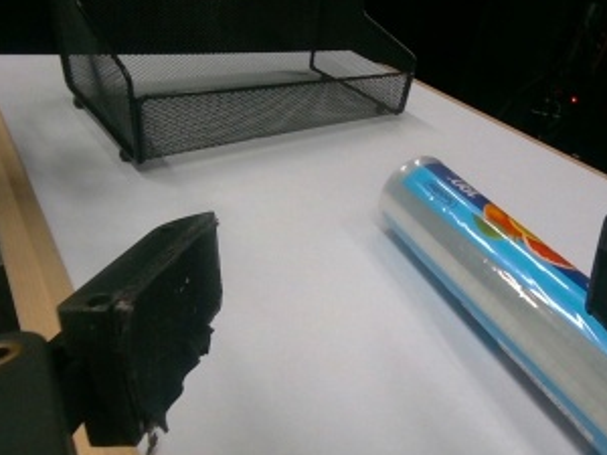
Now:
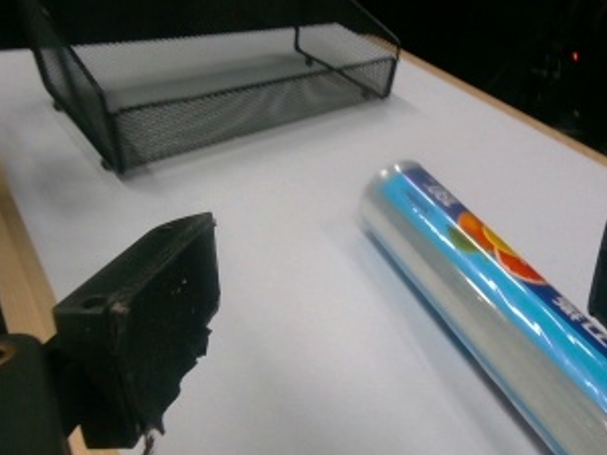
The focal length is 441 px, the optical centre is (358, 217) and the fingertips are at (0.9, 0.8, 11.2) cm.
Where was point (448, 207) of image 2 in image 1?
[472, 197]
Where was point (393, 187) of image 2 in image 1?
[415, 179]
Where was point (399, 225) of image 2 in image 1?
[421, 217]
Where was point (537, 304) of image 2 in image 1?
[567, 288]
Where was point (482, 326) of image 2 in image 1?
[512, 313]
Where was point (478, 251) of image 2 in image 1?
[505, 240]
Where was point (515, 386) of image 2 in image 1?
[550, 372]
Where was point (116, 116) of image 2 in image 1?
[140, 103]
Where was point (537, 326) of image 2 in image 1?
[569, 310]
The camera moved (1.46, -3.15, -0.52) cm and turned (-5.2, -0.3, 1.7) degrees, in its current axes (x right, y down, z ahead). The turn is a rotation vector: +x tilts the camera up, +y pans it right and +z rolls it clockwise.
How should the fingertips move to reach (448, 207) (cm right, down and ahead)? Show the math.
Same point in image 1: (472, 197)
Lens distortion: small
Without the rotation = (472, 197) rotated by (5.2, 0.3, -1.7) degrees = (474, 153)
Shift in y = 153 - 207 = -54 px
Pixels from centre = 153 - 217 = -64 px
Depth = (focal length * move down - pixels from centre * move ahead) / shift = (441 * (-3.15) - (-64) * (-0.52)) / (-54) = (-1389.15 - 33.28) / (-54) = -1422.43 / (-54) = 26.3 cm
Right of the camera = (x - centre x) * depth / focal length = (448 - 358) * 26.3 / 441 = 5.4 cm
Down from the camera = (y - centre y) * depth / focal length = (207 - 217) * 26.3 / 441 = -0.6 cm
From the fingertips = (right, down, depth) - fingertips = (5.4, -0.6, 26.3) - (0.9, 0.8, 11.2) = (4.5, -1.4, 15.1) cm
Would closing now pinch that exact spot? no
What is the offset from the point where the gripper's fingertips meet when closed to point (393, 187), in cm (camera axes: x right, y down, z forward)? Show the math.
Same point in image 1: (415, 179)
Lens distortion: small
Without the rotation = (415, 179) rotated by (5.2, 0.3, -1.7) degrees = (416, 136)
Shift in y = 136 - 187 = -51 px
Pixels from centre = 136 - 217 = -81 px
Depth = (focal length * move down - pixels from centre * move ahead) / shift = (441 * (-3.15) - (-81) * (-0.52)) / (-51) = (-1389.15 - 42.12) / (-51) = -1431.27 / (-51) = 28.1 cm
Right of the camera = (x - centre x) * depth / focal length = (393 - 358) * 28.1 / 441 = 2.2 cm
Down from the camera = (y - centre y) * depth / focal length = (187 - 217) * 28.1 / 441 = -1.9 cm
From the fingertips = (right, down, depth) - fingertips = (2.2, -1.9, 28.1) - (0.9, 0.8, 11.2) = (1.3, -2.7, 16.9) cm
Would closing now pinch that exact spot? no
